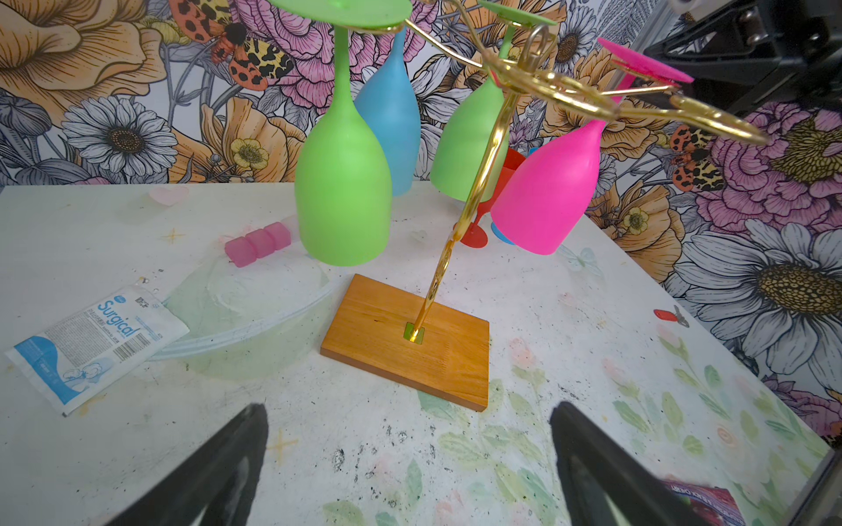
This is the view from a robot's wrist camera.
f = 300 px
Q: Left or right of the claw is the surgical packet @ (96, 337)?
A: For the surgical packet @ (96, 337), it's left.
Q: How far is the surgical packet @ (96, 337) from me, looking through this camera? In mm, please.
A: It's about 316 mm away.
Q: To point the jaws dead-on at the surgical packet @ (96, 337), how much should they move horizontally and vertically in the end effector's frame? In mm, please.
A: Move the gripper 338 mm left and 129 mm down.
